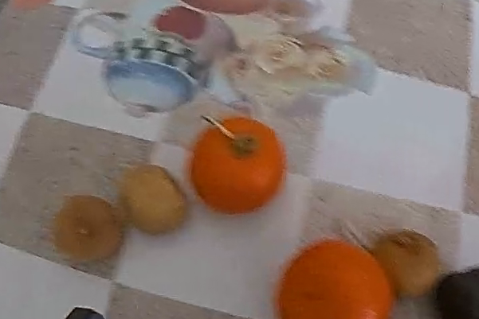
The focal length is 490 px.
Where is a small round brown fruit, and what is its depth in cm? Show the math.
Position in the image: (409, 256)
Endpoints: (392, 231), (428, 291)
Size in pixels = √((428 − 392)² + (291 − 231)²) = 70 px
Real size ≈ 2.6 cm
Depth = focal length × real size ÷ size in pixels = 490 × 2.6 ÷ 70 = 18.2 cm
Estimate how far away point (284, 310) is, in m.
0.16
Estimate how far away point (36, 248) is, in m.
0.18
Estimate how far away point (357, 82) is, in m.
0.22
